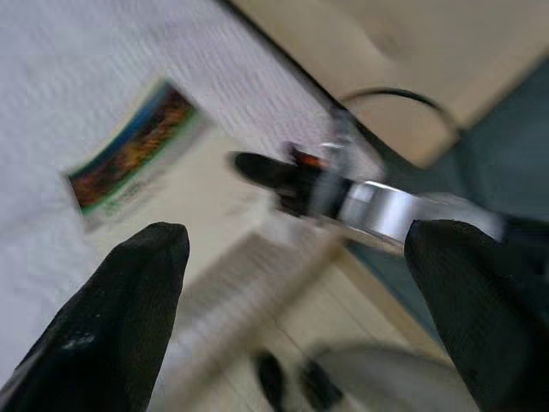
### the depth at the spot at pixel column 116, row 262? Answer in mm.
Roughly 73 millimeters from the viewpoint.

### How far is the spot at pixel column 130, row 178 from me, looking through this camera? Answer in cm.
It's 48.7 centimeters away.

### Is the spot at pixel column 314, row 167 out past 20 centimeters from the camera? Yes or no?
Yes.

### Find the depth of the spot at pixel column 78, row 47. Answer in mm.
That's 579 millimeters.

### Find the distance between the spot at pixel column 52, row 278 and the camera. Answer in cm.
40.1 centimeters from the camera.

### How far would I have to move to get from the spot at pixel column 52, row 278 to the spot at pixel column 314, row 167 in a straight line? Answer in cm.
I get 32.7 centimeters.

